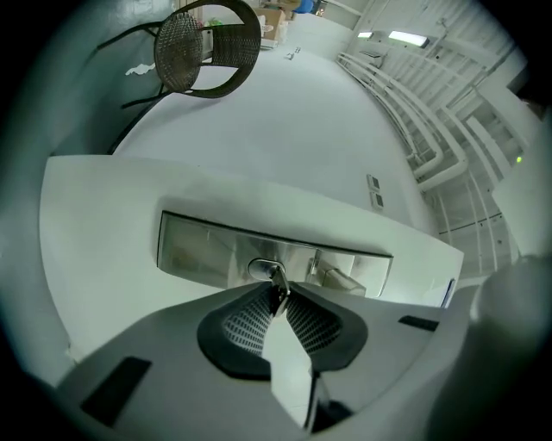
From this vantage point, how far off is the spot at (x=166, y=193)? 4.8 inches.
Determine whether the lock plate at pixel (x=193, y=249) or the spot at (x=190, y=152) is closer to the camera. The lock plate at pixel (x=193, y=249).
Tell me the distance from the camera to the spot at (x=305, y=270). 5.4 inches.
Farther one, the spot at (x=249, y=169) or the spot at (x=243, y=200)? The spot at (x=249, y=169).
How far is the spot at (x=185, y=164) from where the picture was taken? 5.0 inches.
